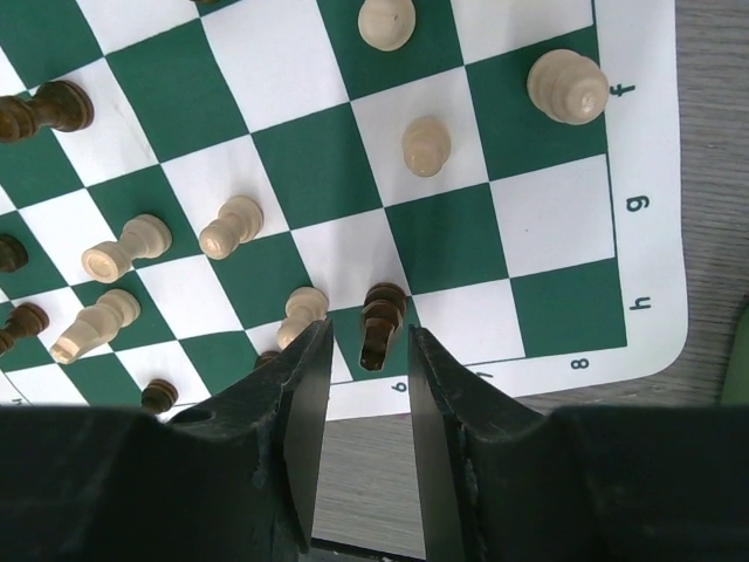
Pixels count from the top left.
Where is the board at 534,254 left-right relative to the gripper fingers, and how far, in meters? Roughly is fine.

0.06 meters to the right.

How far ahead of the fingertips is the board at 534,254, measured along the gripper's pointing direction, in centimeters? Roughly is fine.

Looks like 3 centimeters.

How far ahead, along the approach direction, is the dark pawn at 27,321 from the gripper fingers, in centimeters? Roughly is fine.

About 3 centimeters along the axis.

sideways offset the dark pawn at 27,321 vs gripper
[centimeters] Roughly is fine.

16 centimeters to the left.

